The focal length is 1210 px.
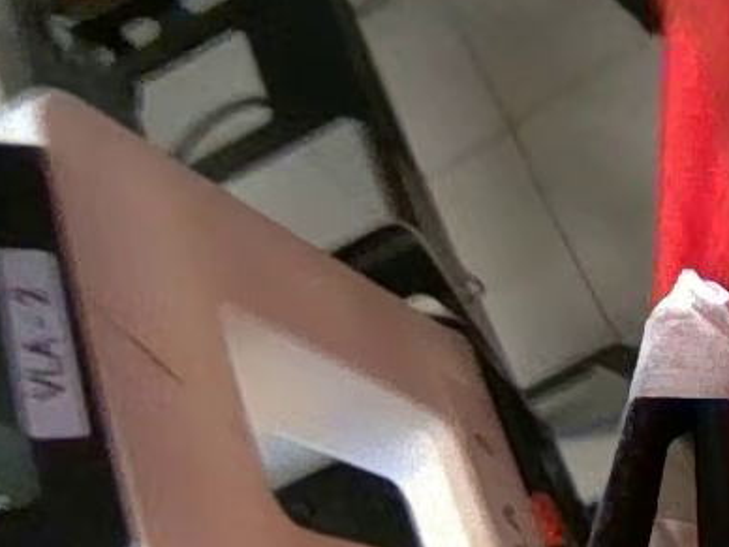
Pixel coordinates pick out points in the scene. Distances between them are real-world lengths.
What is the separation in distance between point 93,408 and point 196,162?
0.33m

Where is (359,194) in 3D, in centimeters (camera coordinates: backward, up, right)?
(-51.5, 3.1, 0.0)

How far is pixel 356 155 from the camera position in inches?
20.56

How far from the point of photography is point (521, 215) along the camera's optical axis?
145.1 cm

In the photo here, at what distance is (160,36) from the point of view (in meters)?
0.61

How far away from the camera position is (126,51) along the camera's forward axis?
0.61m

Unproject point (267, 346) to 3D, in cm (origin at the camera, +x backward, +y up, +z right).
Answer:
(-34.1, -2.0, -2.4)

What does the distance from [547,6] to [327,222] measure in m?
1.07

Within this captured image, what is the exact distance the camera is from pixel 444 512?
16.61 inches

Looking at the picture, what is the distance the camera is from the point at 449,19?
1.59 m

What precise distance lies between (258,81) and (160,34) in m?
0.06

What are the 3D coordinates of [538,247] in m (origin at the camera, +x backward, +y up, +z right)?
(-1.426, 0.030, 0.202)

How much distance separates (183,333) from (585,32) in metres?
1.26

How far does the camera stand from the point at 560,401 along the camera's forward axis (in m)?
1.13

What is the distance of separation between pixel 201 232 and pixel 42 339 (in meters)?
0.08

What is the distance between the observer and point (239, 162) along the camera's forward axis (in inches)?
21.61

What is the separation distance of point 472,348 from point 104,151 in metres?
0.22

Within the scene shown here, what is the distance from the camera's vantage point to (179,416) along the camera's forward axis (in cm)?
27.0
